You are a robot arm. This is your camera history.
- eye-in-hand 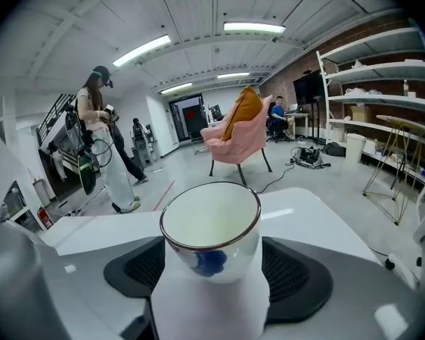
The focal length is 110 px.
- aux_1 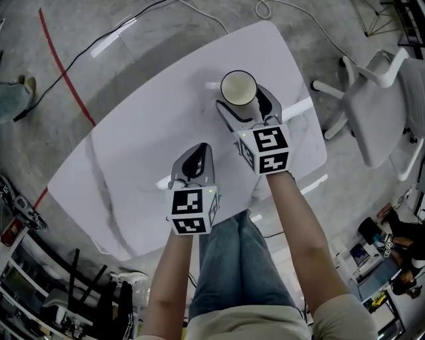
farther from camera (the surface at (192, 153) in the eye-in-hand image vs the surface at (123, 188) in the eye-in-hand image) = surface at (192, 153) in the eye-in-hand image
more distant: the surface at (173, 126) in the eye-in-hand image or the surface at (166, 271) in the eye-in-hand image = surface at (173, 126) in the eye-in-hand image
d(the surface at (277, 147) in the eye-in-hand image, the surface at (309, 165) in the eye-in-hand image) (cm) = 121
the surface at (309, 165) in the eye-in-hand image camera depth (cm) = 118
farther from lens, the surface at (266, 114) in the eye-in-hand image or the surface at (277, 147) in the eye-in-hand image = surface at (277, 147) in the eye-in-hand image
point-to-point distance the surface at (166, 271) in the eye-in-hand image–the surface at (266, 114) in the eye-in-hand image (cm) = 133
